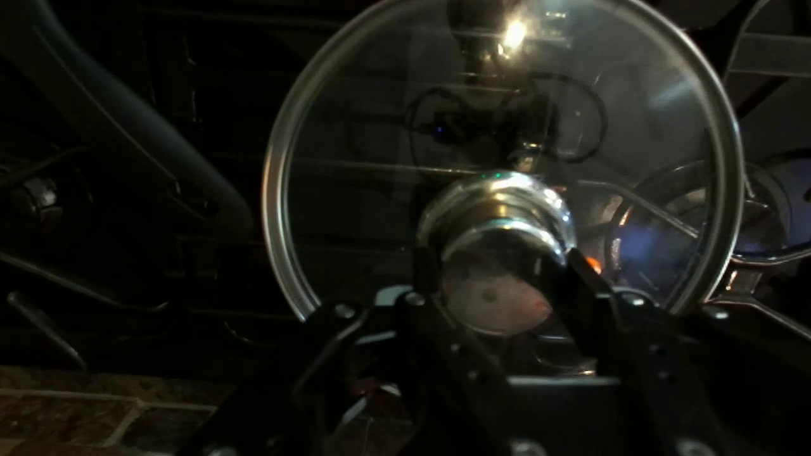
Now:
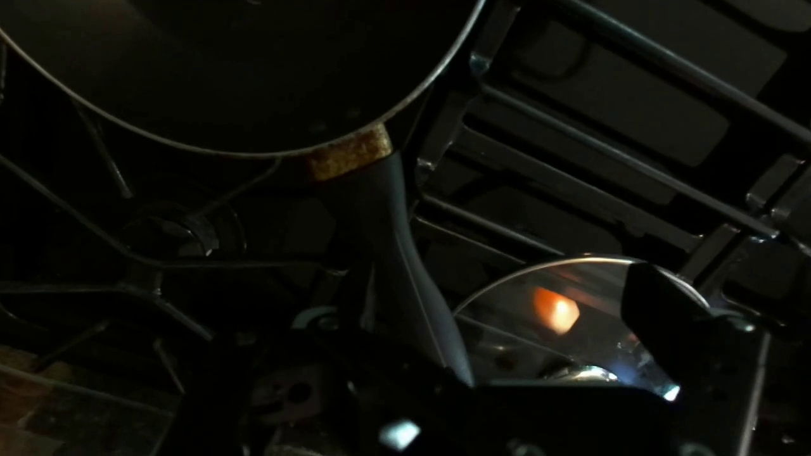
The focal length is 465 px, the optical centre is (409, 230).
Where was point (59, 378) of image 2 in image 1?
[25, 386]
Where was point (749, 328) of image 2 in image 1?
on the gripper
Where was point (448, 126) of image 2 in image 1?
out of view
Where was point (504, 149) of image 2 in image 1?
out of view
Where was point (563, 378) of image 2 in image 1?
[472, 213]
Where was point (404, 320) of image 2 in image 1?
[92, 131]
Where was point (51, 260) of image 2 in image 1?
out of view
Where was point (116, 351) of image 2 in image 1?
[18, 331]
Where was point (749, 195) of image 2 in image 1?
out of view
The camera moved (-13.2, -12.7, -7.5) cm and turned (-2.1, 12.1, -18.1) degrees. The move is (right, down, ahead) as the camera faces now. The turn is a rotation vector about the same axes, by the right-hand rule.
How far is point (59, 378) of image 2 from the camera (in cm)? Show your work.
Same point in image 1: (25, 386)
Lens distortion: small
Without the rotation = (25, 386) rotated by (2.1, -12.1, 18.1) degrees = (-212, 229)
Parallax in x = -212 - 59 = -271 px
Pixels from centre = -212 - 409 = -621 px
Depth = (focal length × move right - pixels from centre × move ahead) / parallax = (465 × (-13.2) - (-621) × (-7.5)) / (-271) = (-6138 - 4657.5) / (-271) = -10795.5 / (-271) = 39.8 cm
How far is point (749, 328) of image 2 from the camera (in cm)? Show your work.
Same point in image 1: it moves with the camera, so can't triangulate
Depth ≈ 11.4 cm
